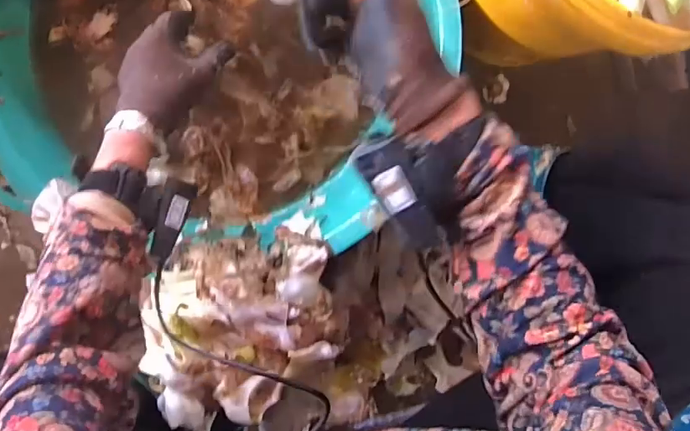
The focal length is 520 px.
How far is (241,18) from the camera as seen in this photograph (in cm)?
54.8

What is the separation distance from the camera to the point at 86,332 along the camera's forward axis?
0.321m

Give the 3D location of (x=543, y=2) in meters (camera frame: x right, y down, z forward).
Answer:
(0.168, -0.163, 0.374)

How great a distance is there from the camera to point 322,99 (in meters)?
0.581

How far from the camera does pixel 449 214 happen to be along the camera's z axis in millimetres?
316

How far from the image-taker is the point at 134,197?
1.226ft

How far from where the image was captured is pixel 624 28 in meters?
0.338

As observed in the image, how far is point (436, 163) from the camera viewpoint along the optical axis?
294mm

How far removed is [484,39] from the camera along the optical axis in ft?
2.078

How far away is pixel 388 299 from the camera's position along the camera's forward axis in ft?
2.053
